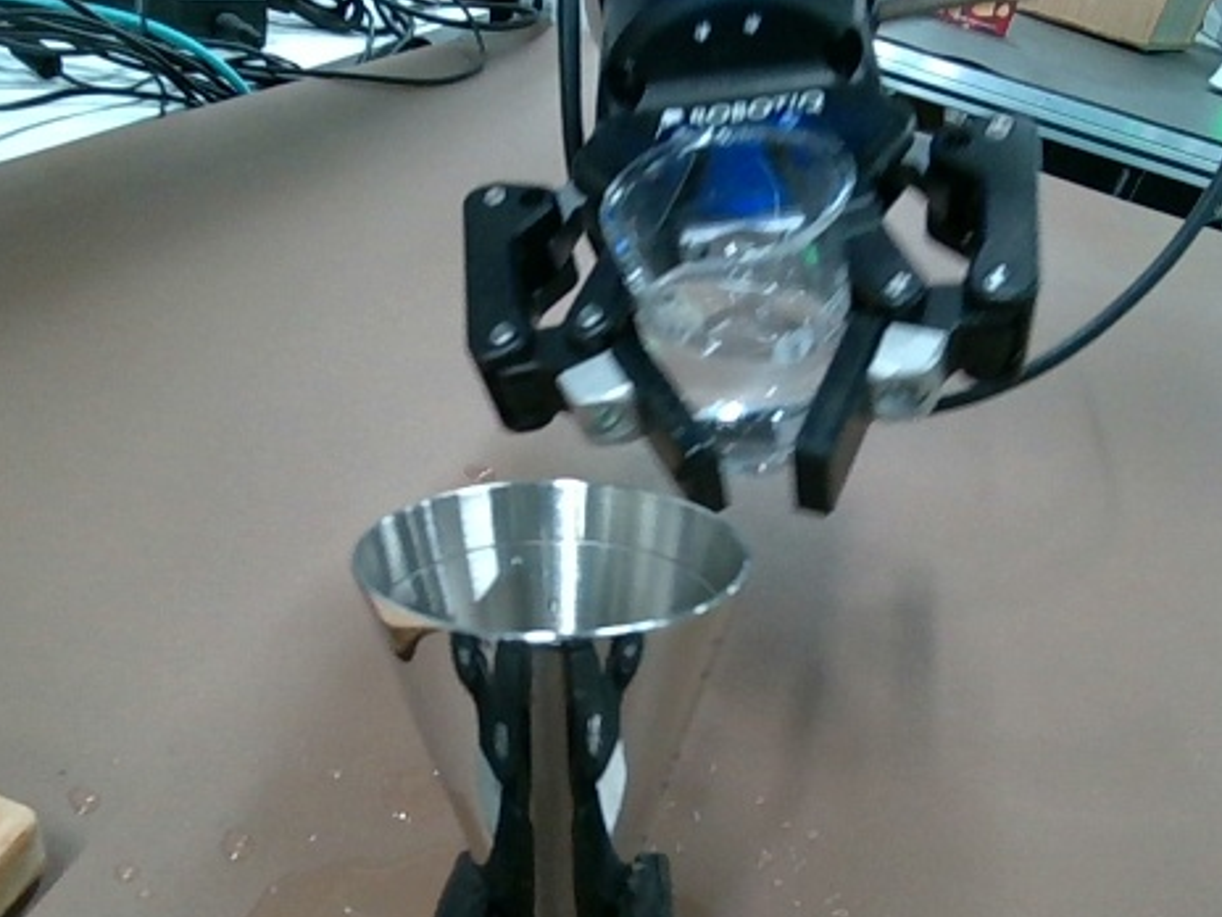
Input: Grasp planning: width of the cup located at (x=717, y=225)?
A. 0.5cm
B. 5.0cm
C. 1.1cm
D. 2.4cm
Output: B.
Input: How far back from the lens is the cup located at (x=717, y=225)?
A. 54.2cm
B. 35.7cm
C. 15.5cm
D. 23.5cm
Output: D.
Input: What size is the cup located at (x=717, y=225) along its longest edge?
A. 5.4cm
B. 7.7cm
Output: B.
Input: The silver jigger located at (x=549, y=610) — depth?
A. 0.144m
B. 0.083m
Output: A.
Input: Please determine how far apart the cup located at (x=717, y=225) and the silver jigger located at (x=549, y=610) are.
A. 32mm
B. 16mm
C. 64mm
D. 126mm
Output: D.
